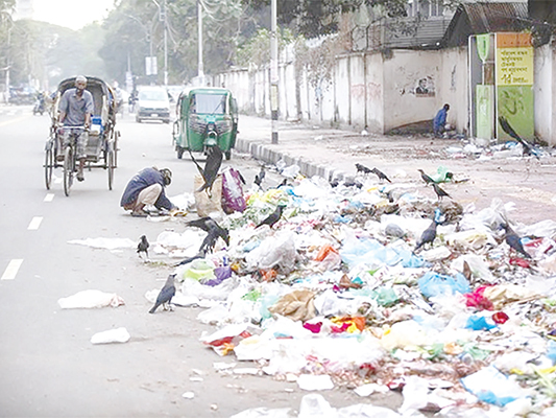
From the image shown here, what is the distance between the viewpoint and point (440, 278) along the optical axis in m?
9.14

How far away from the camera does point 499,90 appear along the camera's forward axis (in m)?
25.4

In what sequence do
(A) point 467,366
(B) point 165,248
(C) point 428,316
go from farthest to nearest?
(B) point 165,248 > (C) point 428,316 > (A) point 467,366

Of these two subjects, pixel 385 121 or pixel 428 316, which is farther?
pixel 385 121

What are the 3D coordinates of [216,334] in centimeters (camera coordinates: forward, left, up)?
(784, 44, -89)

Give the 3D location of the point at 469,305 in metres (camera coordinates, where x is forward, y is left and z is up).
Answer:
(8.40, -1.47, -0.74)

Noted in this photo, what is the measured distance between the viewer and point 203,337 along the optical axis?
8.01 meters

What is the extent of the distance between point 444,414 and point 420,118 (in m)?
26.8

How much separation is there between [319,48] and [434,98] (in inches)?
408

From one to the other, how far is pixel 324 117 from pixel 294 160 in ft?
55.4

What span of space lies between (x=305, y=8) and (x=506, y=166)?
49.0 ft

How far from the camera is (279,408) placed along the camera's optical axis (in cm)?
626

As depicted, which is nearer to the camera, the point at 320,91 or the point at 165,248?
the point at 165,248

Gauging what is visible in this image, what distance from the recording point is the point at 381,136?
32414 mm

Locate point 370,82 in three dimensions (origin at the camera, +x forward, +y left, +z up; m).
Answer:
(33.92, -2.86, 3.91)

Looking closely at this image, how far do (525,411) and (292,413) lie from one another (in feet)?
4.18

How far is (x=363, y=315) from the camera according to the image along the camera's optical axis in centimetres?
837

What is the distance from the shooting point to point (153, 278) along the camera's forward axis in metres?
10.5

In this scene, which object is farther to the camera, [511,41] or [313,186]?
[511,41]

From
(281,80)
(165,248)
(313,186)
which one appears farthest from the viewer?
(281,80)

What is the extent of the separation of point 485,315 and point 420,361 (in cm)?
112

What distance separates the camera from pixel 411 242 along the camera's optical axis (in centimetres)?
1140

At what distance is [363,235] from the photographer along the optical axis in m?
11.8
